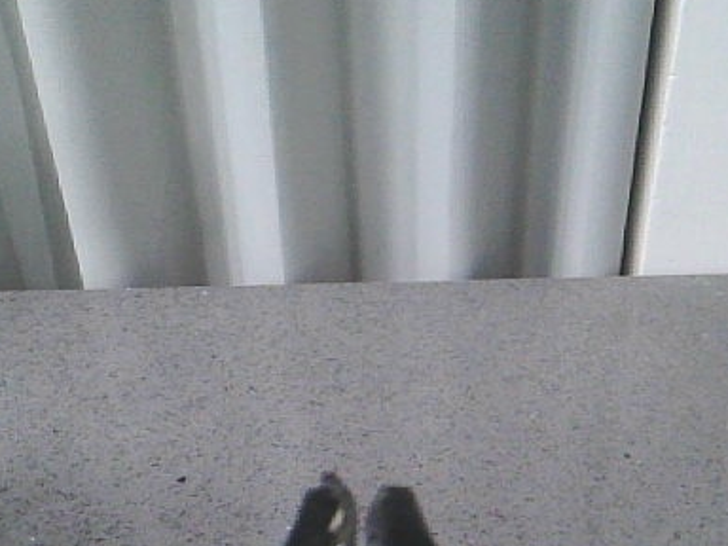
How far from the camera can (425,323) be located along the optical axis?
653 millimetres

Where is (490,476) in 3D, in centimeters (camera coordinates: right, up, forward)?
(7.0, -11.4, 51.6)

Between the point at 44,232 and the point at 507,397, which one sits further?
the point at 44,232

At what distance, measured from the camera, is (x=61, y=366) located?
2.048ft

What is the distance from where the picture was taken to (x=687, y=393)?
0.573 meters

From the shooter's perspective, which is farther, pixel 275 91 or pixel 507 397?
pixel 275 91

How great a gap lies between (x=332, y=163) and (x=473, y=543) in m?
0.308

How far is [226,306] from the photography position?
0.684 metres

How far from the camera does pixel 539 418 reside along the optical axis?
55.8cm

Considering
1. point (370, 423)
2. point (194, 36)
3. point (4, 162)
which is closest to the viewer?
point (370, 423)

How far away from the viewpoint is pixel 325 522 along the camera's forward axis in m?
0.100

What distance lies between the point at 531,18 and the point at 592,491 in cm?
31.1

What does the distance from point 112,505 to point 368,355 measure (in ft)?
0.642

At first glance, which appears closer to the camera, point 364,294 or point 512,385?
point 512,385

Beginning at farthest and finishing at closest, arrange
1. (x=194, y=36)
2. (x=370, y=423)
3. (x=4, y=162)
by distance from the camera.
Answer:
1. (x=4, y=162)
2. (x=194, y=36)
3. (x=370, y=423)

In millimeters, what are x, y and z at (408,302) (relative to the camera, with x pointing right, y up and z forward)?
(33, -22, 679)

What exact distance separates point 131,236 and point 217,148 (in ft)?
0.330

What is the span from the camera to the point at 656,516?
0.486 metres

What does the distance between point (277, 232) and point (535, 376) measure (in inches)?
8.76

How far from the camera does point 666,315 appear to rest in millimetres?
649

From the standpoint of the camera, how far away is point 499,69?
63.5 cm

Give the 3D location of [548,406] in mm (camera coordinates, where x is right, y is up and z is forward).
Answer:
(113, -82, 568)

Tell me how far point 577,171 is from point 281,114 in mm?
212
